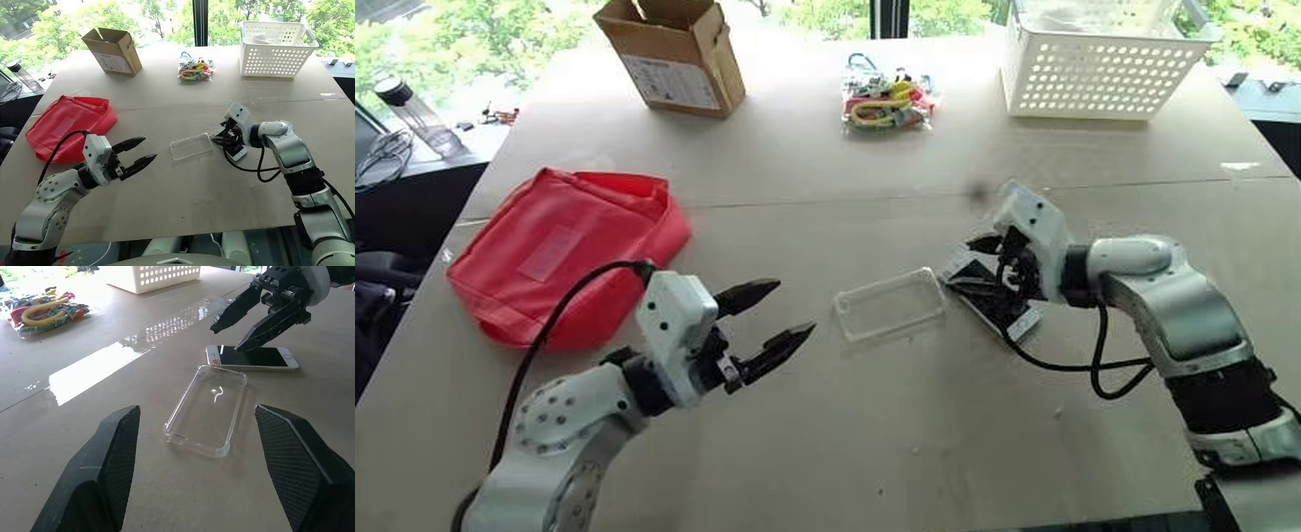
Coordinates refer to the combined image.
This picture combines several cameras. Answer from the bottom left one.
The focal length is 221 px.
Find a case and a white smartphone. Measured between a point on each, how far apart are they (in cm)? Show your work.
Case: at (208, 410), depth ≈ 22.5 cm
White smartphone: at (252, 357), depth ≈ 29.1 cm
Gap in the image plane ≈ 9.5 cm
Depth gap = 29.1 - 22.5 = 6.6 cm
Straight-line distance = sqrt(gap in the image plane^2 + depth gap^2) = sqrt(9.5^2 + 6.6^2) = 11.6 cm
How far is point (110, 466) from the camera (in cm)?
6.3
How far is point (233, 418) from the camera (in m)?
0.217
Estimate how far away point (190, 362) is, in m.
0.288
